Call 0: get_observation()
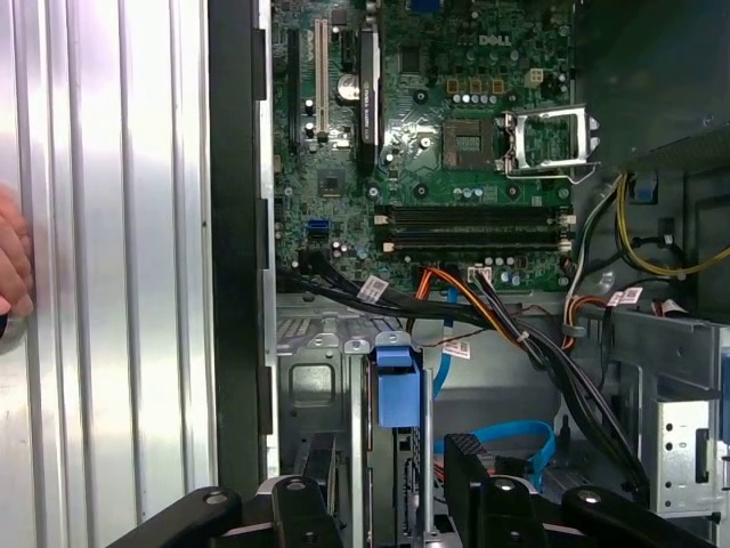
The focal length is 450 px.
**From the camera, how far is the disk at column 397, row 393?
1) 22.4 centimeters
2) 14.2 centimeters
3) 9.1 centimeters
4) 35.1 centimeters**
1

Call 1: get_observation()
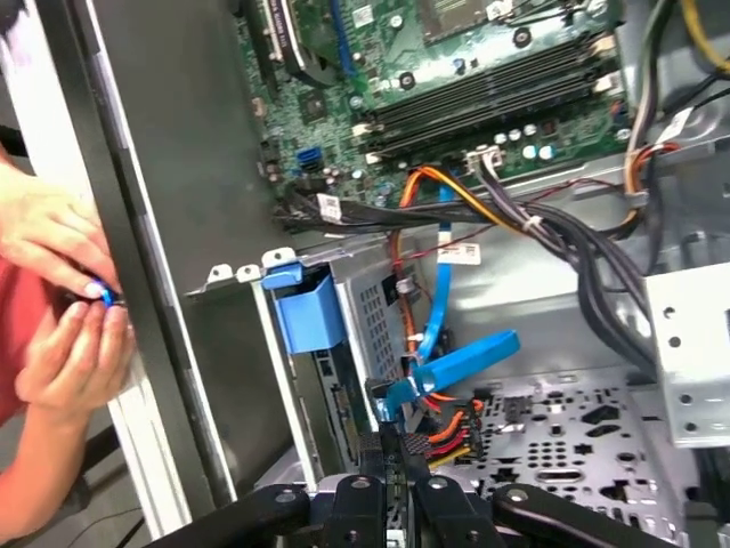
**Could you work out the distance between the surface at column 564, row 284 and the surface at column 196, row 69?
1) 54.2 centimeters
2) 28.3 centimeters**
2

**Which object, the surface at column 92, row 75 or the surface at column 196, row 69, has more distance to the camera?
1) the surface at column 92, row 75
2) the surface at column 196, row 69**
2

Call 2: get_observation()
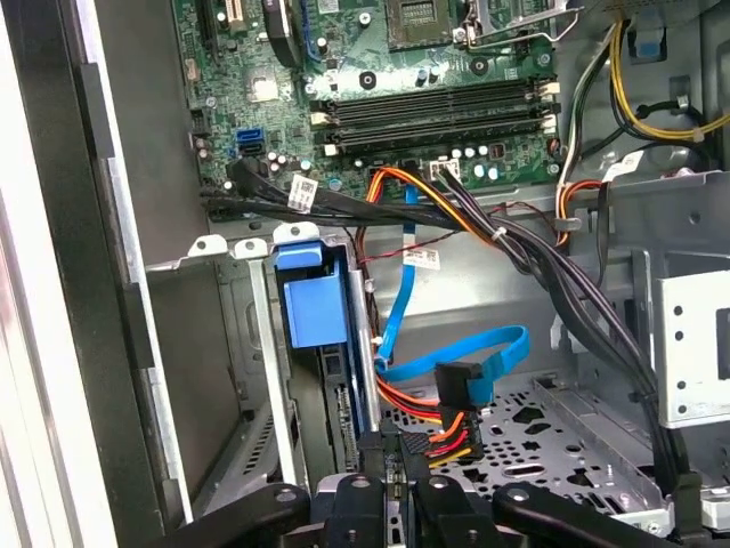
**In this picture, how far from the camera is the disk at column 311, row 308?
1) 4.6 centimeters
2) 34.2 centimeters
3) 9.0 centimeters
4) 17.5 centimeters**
4

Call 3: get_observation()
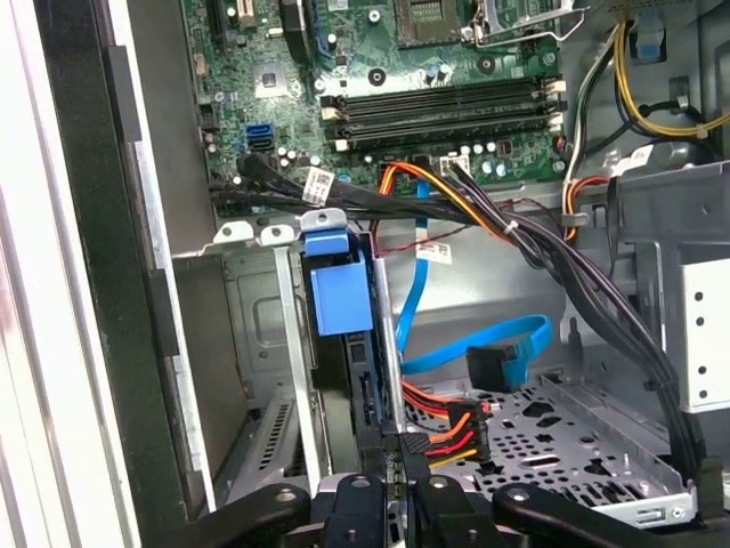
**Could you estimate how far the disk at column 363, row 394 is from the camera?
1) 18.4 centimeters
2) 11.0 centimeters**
1

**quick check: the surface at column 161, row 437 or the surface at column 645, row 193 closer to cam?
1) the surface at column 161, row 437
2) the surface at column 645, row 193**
1

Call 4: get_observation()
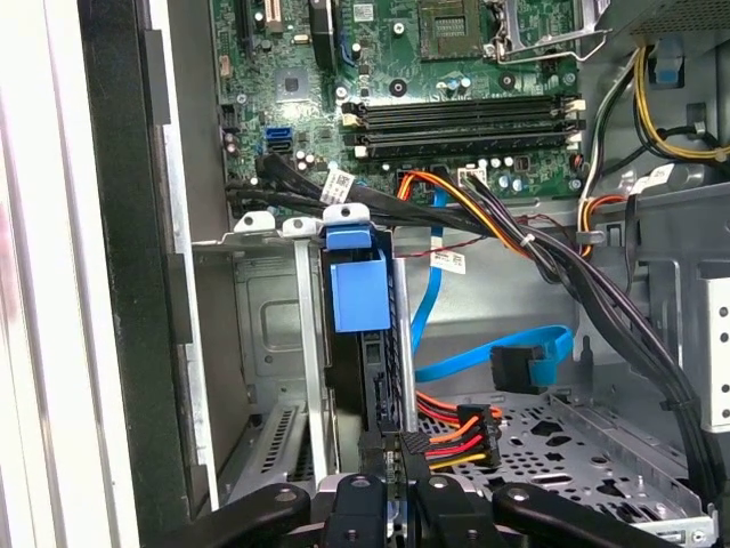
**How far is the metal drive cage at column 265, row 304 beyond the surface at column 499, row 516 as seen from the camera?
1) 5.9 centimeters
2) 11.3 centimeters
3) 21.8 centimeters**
3

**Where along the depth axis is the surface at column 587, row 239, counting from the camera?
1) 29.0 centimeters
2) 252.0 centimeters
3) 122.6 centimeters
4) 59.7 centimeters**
1

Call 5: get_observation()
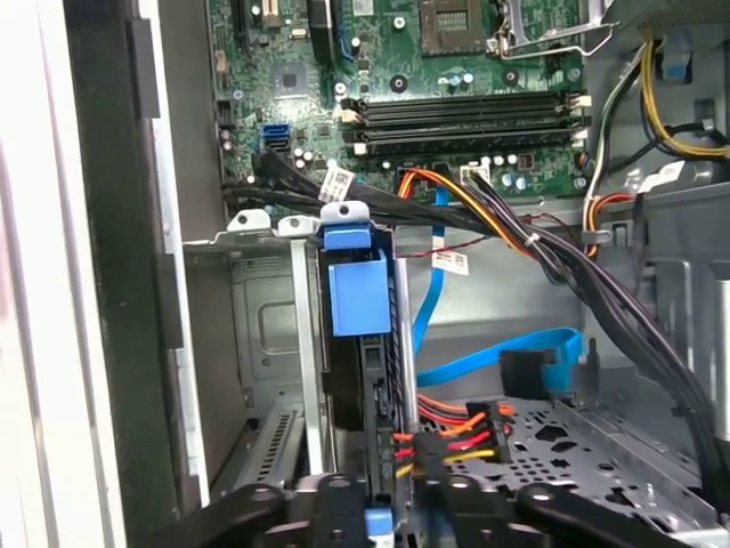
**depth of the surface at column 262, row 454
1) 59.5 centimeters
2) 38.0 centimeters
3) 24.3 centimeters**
3

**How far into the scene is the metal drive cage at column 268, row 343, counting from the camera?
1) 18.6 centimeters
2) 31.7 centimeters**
2

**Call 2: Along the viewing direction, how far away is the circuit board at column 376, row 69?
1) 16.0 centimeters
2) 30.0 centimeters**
2

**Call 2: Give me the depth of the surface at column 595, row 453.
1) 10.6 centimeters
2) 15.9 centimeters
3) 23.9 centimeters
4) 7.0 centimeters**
3

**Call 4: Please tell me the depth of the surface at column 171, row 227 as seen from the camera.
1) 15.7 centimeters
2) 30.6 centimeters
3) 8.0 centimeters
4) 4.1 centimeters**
1

